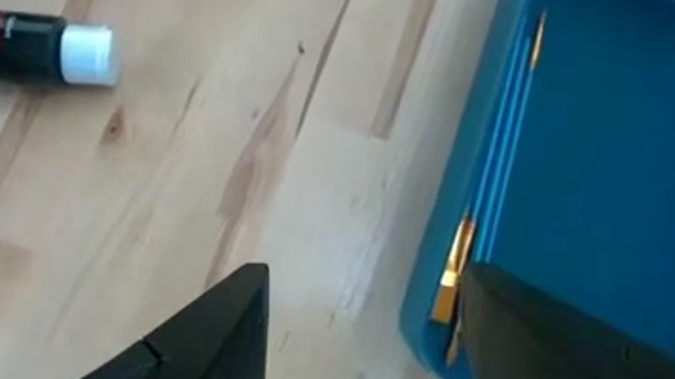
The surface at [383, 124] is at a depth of 31.4 centimeters.
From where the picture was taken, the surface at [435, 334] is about 29.3 centimeters away.
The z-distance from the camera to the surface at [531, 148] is 32.3 centimeters.
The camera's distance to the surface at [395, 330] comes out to 29.7 centimeters.
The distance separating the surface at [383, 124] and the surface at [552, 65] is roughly 10.0 centimeters.
